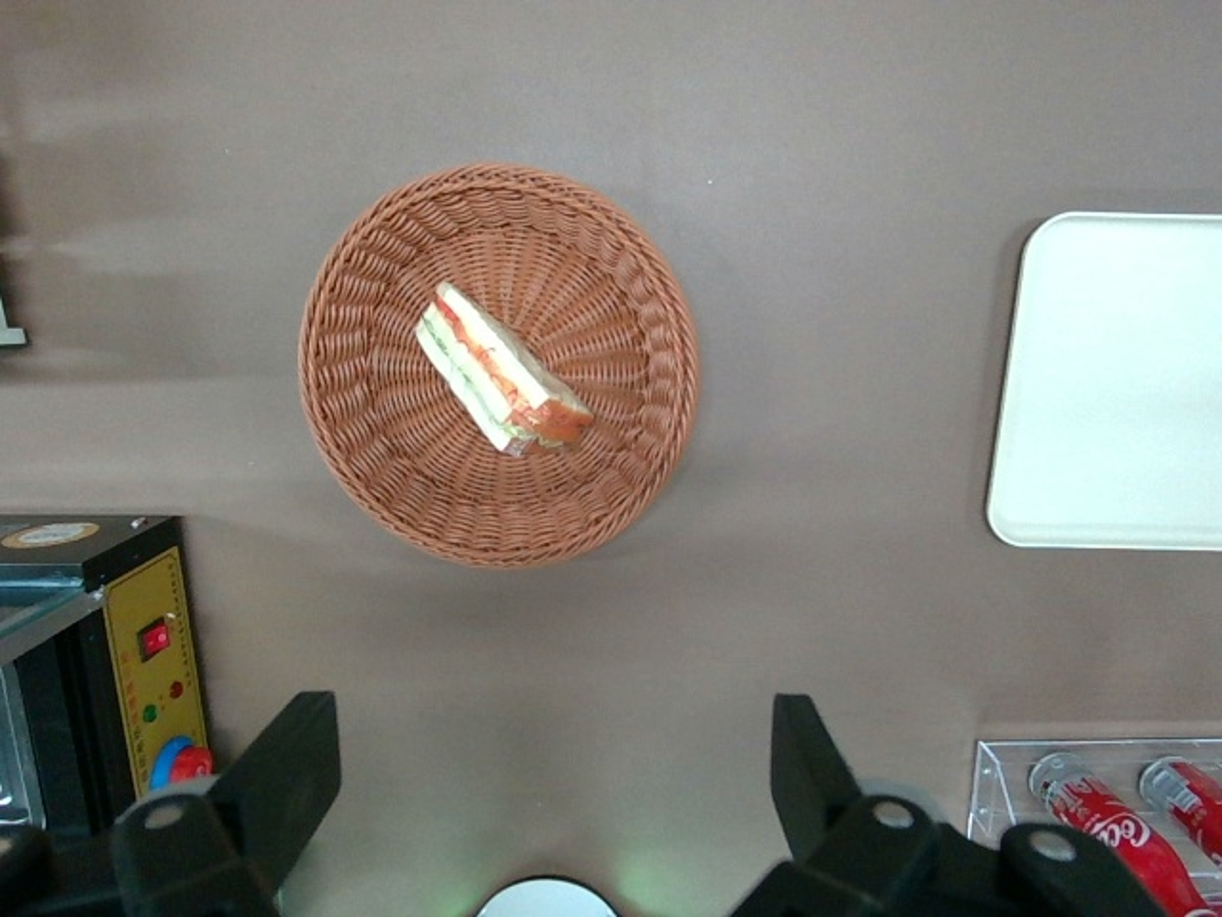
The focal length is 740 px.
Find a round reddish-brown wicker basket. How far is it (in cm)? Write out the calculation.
Position in the image: (623, 285)
Edges: (330, 252), (667, 477)
Size in the image = sqrt((667 - 330)^2 + (477 - 252)^2) = 405 px
True size ≈ 29.0 cm
Distance from the camera = focal length * true size / size in the image = 740 * 29.0 / 405 = 53.0 cm
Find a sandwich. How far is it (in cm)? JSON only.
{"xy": [503, 371], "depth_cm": 48.9}
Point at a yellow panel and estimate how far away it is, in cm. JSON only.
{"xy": [146, 650], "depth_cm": 57.1}
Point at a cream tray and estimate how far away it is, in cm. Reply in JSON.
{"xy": [1127, 383], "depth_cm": 58.7}
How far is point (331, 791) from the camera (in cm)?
14.4
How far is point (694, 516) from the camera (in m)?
0.62
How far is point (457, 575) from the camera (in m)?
0.64
